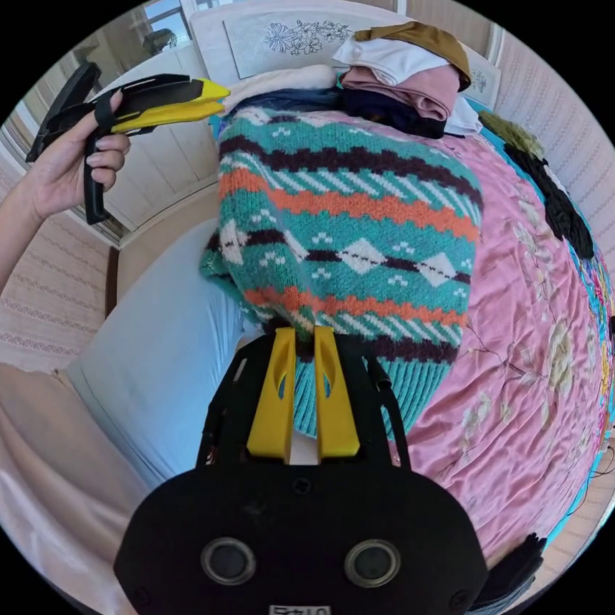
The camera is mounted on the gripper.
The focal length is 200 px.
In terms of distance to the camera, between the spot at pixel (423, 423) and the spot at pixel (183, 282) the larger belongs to the spot at pixel (183, 282).
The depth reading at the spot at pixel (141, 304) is 19.8 cm.
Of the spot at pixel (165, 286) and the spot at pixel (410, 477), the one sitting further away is the spot at pixel (165, 286).
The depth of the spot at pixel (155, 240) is 106.7 cm.
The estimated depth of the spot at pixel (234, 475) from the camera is 4.1 cm.
